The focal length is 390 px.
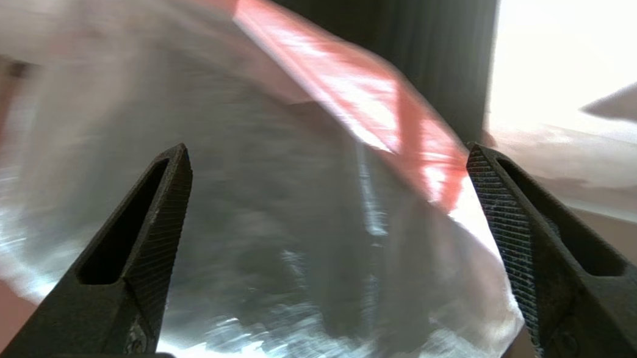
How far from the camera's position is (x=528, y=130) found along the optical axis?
0.601m

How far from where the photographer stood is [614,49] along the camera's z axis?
0.381 metres

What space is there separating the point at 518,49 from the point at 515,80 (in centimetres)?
5.1

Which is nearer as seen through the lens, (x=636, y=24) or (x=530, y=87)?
(x=636, y=24)

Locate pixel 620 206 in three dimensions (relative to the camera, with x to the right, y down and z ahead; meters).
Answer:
(0.619, 0.056, 0.829)

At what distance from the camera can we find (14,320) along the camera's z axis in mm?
824

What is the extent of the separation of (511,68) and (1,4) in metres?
0.706

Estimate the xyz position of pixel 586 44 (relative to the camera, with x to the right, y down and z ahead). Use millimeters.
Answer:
(255, -128, 384)

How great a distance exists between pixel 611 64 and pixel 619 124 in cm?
15.1

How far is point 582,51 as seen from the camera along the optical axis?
394 mm

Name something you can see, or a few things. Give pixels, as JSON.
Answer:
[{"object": "folded-over bag", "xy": [277, 230]}]

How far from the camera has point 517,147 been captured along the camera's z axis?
684mm

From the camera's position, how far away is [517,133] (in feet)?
2.058

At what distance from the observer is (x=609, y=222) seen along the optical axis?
0.937 meters

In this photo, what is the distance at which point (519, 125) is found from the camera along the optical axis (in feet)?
1.950
